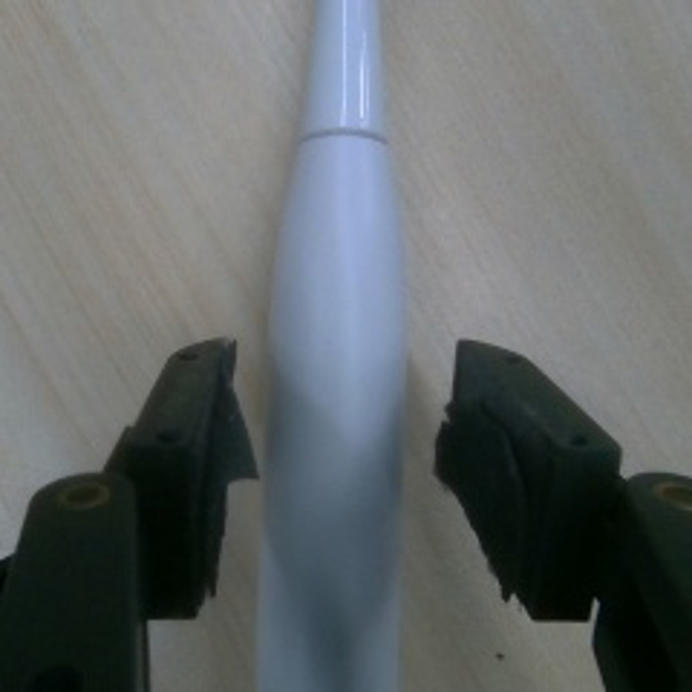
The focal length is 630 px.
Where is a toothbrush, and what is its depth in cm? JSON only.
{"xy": [330, 552], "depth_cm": 11.3}
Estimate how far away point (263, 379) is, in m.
0.131
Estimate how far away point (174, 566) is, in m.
0.072
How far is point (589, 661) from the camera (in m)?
0.134
